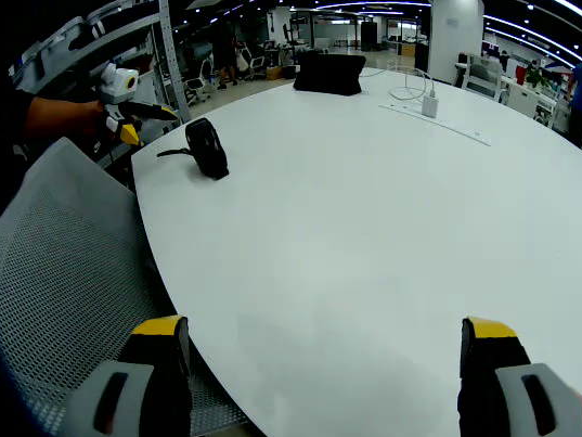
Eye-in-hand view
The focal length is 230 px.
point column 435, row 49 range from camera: 3.406 m
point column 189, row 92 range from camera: 3.562 m
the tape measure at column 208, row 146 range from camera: 0.334 m
